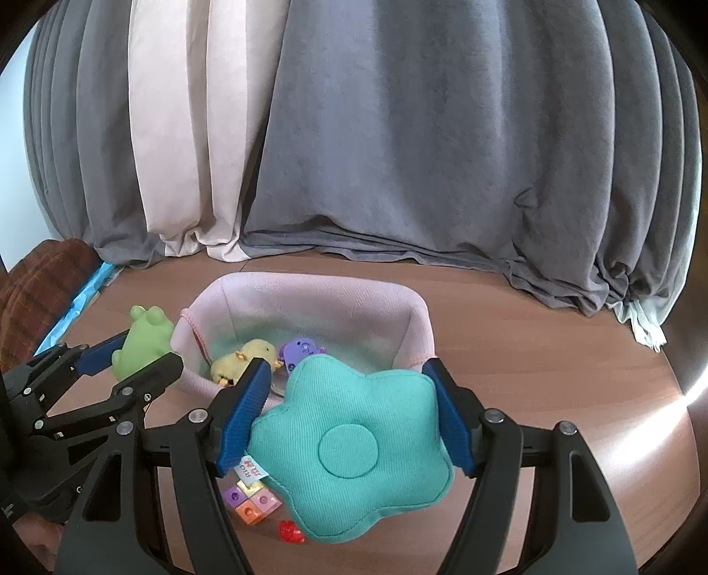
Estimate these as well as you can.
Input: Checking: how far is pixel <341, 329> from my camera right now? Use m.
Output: I'd estimate 0.281 m.
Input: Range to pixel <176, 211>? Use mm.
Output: It's about 421 mm away.
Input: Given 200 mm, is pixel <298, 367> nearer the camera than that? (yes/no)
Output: Yes
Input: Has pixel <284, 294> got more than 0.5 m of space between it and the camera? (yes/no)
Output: No
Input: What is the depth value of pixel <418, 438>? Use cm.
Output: 8.3 cm, roughly.
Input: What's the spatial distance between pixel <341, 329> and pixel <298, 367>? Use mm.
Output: Somewhere around 179 mm.
